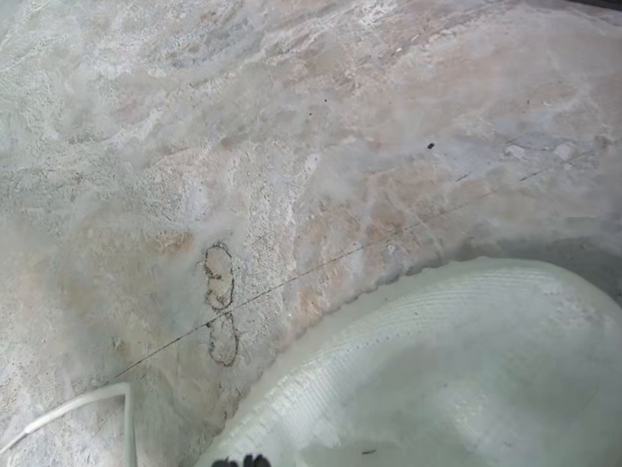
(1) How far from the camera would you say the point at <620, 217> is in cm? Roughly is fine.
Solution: Around 17 cm
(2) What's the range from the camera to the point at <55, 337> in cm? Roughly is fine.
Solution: Around 22 cm
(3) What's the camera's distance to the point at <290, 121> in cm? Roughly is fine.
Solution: Around 23 cm
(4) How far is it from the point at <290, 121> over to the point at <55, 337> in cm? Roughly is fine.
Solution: Around 18 cm
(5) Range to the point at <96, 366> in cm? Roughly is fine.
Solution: Around 21 cm
